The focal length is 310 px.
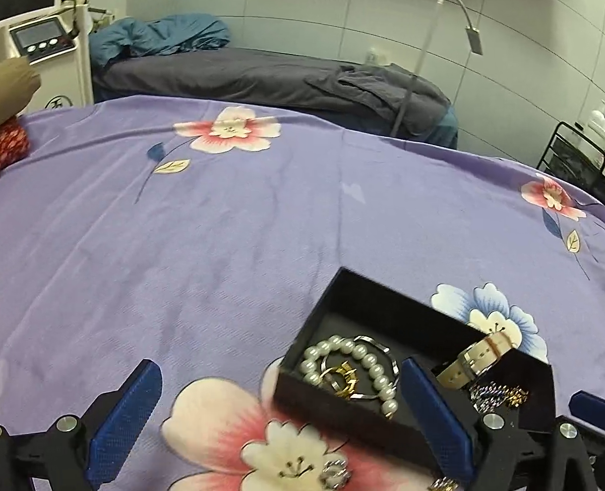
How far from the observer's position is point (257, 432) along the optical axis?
0.486 feet

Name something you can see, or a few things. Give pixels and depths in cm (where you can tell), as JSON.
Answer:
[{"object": "grey massage bed", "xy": [272, 78], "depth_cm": 78.9}, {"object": "silver ring", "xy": [335, 475]}, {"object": "screen", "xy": [24, 4]}, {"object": "red patterned roll", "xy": [2, 147]}, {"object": "pearls", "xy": [357, 352], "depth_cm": 19.8}]

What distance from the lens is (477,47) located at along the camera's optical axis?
0.816 meters

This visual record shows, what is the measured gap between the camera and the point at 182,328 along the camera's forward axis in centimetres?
19.1

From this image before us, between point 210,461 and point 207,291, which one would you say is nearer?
point 210,461

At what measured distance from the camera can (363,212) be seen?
0.338 meters

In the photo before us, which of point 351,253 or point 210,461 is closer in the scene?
point 210,461

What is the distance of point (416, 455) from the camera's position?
136 millimetres

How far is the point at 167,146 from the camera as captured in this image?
0.381 m

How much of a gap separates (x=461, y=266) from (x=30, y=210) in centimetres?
48.6

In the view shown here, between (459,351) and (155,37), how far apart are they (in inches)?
64.52

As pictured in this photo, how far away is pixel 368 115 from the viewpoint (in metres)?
0.726

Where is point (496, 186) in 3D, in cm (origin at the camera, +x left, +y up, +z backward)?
(-34.5, 11.2, -45.7)

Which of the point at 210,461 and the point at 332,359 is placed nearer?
the point at 210,461

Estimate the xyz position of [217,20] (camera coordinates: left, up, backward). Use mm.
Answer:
(419, 1227, -1263)

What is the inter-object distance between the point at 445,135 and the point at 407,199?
22.06 inches

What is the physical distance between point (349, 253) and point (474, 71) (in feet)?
4.299

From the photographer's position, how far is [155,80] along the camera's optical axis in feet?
3.027
